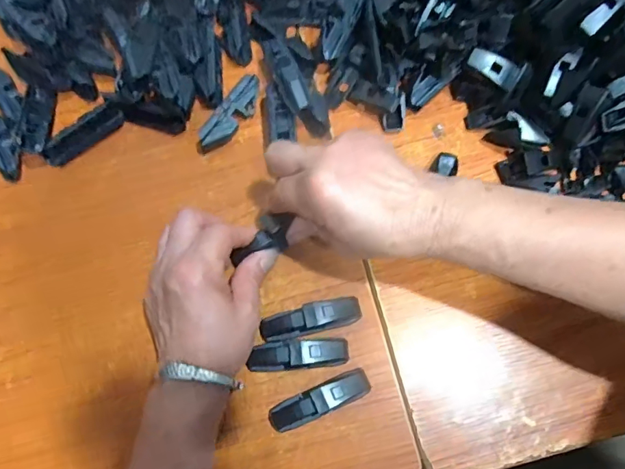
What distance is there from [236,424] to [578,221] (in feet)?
0.87

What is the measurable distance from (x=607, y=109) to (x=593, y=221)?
0.15 meters

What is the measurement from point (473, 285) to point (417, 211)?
0.11 meters

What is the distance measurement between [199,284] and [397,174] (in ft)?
0.47

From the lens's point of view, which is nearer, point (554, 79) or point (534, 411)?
point (534, 411)

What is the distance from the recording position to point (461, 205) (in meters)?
0.28

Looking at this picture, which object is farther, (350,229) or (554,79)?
(554,79)

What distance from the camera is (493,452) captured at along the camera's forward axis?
0.32 m

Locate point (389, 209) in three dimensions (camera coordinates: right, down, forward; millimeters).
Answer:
(48, -14, 288)

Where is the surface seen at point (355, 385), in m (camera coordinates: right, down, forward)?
(0.032, 0.111, 0.324)

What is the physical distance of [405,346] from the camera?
1.129 feet

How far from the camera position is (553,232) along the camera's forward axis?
0.867 feet

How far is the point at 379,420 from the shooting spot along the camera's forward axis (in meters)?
0.33

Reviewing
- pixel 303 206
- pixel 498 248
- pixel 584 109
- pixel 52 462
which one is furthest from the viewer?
pixel 584 109

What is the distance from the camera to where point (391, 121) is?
1.324ft

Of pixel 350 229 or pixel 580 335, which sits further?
pixel 580 335

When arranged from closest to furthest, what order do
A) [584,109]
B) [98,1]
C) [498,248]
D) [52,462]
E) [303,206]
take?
[498,248], [303,206], [52,462], [584,109], [98,1]

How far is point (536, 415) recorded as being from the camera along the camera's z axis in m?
0.32

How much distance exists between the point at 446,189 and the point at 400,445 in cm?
18.4

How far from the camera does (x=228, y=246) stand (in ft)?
1.07

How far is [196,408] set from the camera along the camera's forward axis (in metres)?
0.29

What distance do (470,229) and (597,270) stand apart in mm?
73

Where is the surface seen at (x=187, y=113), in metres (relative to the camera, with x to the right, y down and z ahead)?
(-0.106, -0.100, 0.418)
